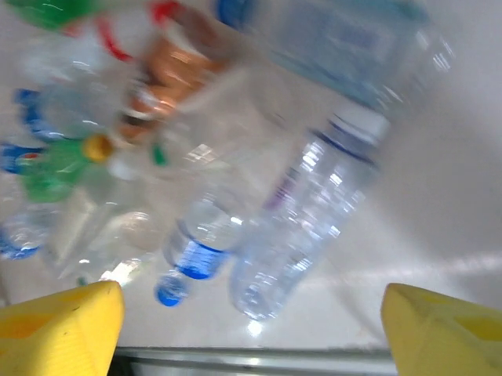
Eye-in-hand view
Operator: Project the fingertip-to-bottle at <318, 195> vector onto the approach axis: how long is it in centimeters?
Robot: 15.5 cm
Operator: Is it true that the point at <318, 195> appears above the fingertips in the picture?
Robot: yes
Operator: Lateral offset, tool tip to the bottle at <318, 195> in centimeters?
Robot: right by 5.3 cm
